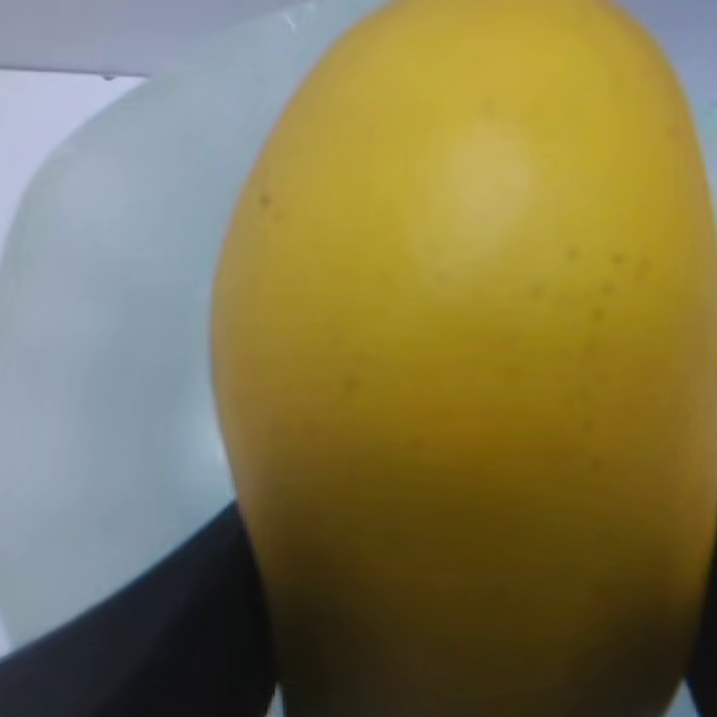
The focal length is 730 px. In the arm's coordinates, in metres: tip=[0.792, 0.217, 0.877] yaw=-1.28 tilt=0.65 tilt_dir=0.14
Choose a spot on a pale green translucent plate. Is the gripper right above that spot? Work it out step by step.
Pale green translucent plate: pixel (109, 463)
Going straight down, the gripper lands at: (480, 524)
Gap right in the picture: about -0.080 m
Gap up in the picture: about 0.015 m
Picture right, in the arm's axes = (cos(yaw), sin(yaw)) = (cos(-1.28), sin(-1.28)) = (0.287, -0.958)
Picture up, in the arm's axes = (-sin(yaw), cos(yaw)) = (0.958, 0.287)
Move = gap right * picture right + gap up * picture up = -0.080 * (0.287, -0.958) + 0.015 * (0.958, 0.287) = (-0.009, 0.081) m
New position = tip + move = (0.792, 0.217) + (-0.009, 0.081) = (0.783, 0.298) m
Distance to move = sqrt((-0.009)^2 + 0.081^2) = 0.081 m
Lined up (within 0.02 m)? 0.081 >= 0.02, so no
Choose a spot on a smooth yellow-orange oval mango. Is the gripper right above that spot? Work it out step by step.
Smooth yellow-orange oval mango: pixel (468, 314)
Going straight down, the gripper lands at: (480, 524)
Gap right in the picture: about -0.009 m
Gap up in the picture: about 0.018 m
Picture right, in the arm's axes = (cos(yaw), sin(yaw)) = (cos(-1.28), sin(-1.28)) = (0.287, -0.958)
Picture up, in the arm's axes = (-sin(yaw), cos(yaw)) = (0.958, 0.287)
Move = gap right * picture right + gap up * picture up = -0.009 * (0.287, -0.958) + 0.018 * (0.958, 0.287) = (0.015, 0.014) m
New position = tip + move = (0.792, 0.217) + (0.015, 0.014) = (0.807, 0.231) m
Distance to move = sqrt(0.015^2 + 0.014^2) = 0.021 m
Lined up (within 0.02 m)? 0.021 >= 0.02, so no
